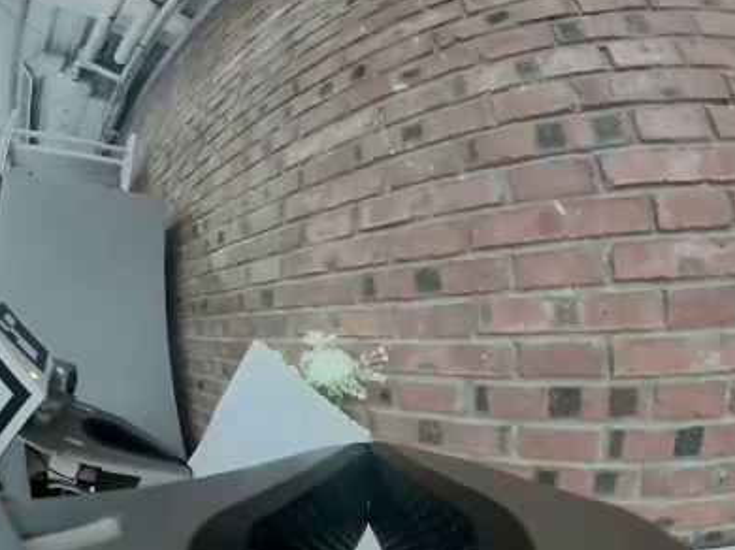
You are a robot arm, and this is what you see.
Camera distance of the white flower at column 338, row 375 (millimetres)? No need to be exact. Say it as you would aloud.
Three hundred ninety-seven millimetres
